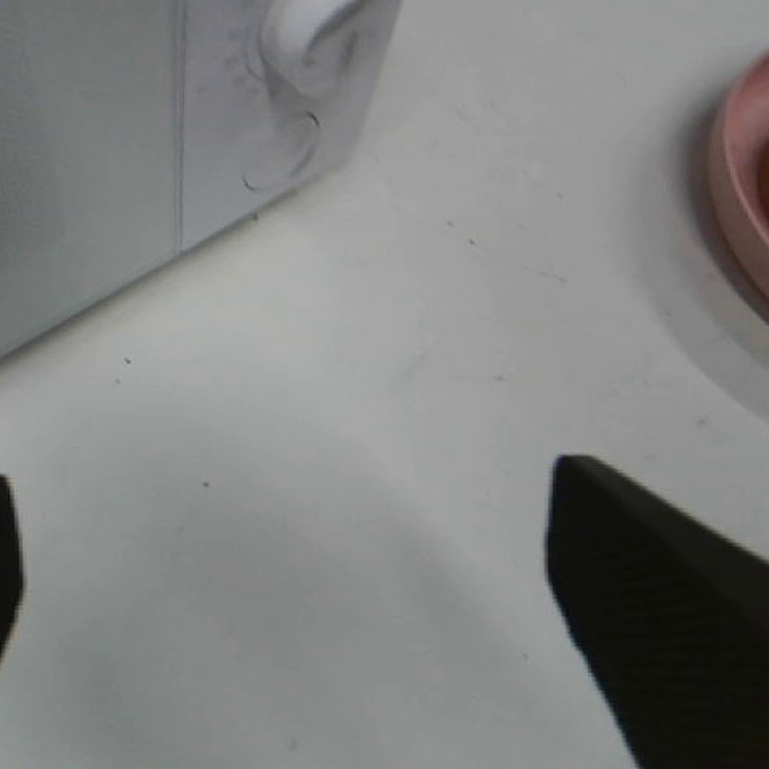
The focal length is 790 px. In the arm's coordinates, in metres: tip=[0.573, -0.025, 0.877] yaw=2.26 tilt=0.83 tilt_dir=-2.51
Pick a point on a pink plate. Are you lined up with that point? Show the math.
Pink plate: pixel (763, 100)
Spot straight below the gripper: (239, 657)
Gap right in the picture: about 0.249 m
Gap up in the picture: about 0.263 m
Picture right, in the arm's axes = (cos(yaw), sin(yaw)) = (cos(2.26), sin(2.26)) = (-0.636, 0.772)
Picture up, in the arm's axes = (-sin(yaw), cos(yaw)) = (-0.772, -0.636)
Move = gap right * picture right + gap up * picture up = 0.249 * (-0.636, 0.772) + 0.263 * (-0.772, -0.636) = (-0.361, 0.025) m
Target = tip + move = (0.573, -0.025) + (-0.361, 0.025) = (0.212, 0.000) m
Distance to move = sqrt((-0.361)^2 + 0.025^2) = 0.362 m
Lined up (within 0.02 m)? 0.362 >= 0.02, so no
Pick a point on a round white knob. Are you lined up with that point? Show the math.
Round white knob: pixel (308, 36)
Spot straight below the gripper: (239, 657)
Gap right in the picture: about 0.009 m
Gap up in the picture: about 0.156 m
Picture right, in the arm's axes = (cos(yaw), sin(yaw)) = (cos(2.26), sin(2.26)) = (-0.636, 0.772)
Picture up, in the arm's axes = (-sin(yaw), cos(yaw)) = (-0.772, -0.636)
Move = gap right * picture right + gap up * picture up = 0.009 * (-0.636, 0.772) + 0.156 * (-0.772, -0.636) = (-0.126, -0.092) m
Target = tip + move = (0.573, -0.025) + (-0.126, -0.092) = (0.447, -0.117) m
Distance to move = sqrt((-0.126)^2 + (-0.092)^2) = 0.156 m
Lined up (within 0.02 m)? 0.156 >= 0.02, so no
